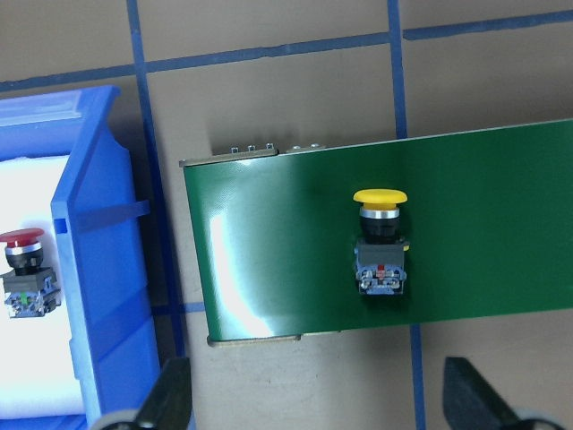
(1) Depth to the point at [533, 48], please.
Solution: About 0.374 m.
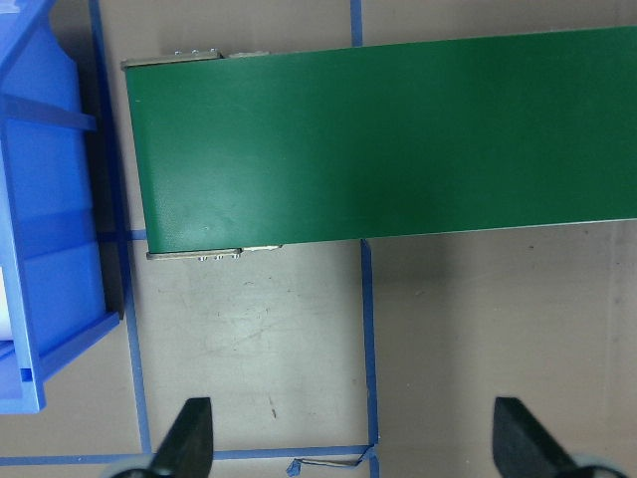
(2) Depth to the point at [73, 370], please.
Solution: About 0.478 m.
